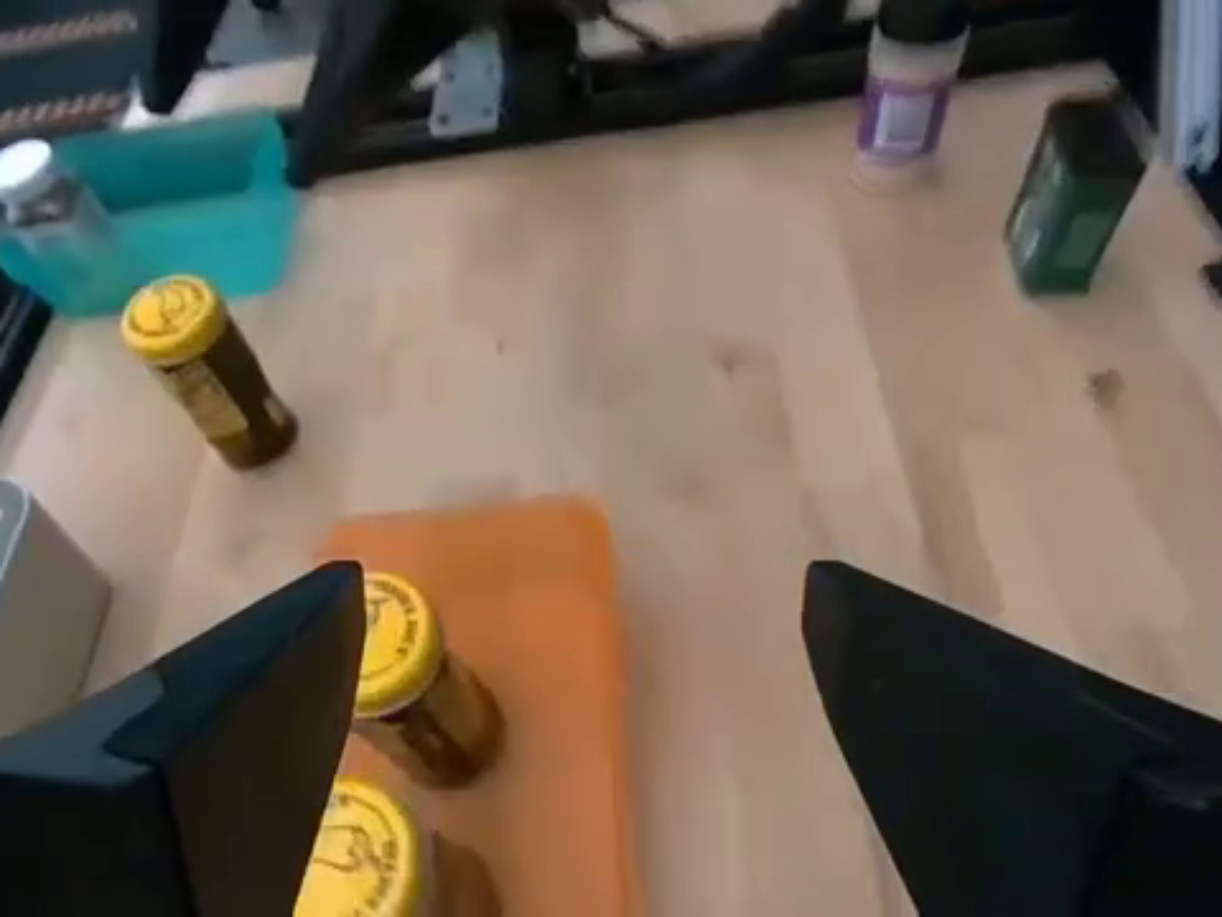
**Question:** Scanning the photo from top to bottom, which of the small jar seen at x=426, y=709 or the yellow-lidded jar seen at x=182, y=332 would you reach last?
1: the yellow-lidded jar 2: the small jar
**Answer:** 2

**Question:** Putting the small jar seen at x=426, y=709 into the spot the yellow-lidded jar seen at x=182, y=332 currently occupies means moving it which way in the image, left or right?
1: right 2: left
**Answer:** 2

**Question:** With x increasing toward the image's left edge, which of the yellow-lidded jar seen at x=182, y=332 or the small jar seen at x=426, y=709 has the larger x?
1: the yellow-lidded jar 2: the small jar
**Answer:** 1

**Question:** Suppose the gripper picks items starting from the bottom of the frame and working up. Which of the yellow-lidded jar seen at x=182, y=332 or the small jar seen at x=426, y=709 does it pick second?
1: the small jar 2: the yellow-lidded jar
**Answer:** 2

